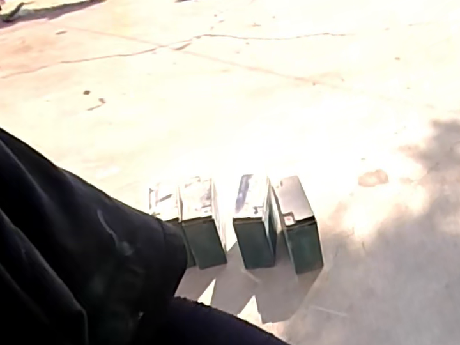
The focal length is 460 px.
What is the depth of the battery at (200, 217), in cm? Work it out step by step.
Edge pixels: (193, 177), (209, 268)
Physical size ≈ 24.0 cm
Apparent size = sqrt((209 - 193)^2 + (268 - 177)^2) = 92 px
Distance = focal length * physical size / apparent size = 460 * 24.0 / 92 = 120.0 cm
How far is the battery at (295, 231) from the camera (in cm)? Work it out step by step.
Edge pixels: (286, 176), (312, 271)
Physical size ≈ 24.8 cm
Apparent size = sqrt((312 - 286)^2 + (271 - 176)^2) = 98 px
Distance = focal length * physical size / apparent size = 460 * 24.8 / 98 = 116.4 cm
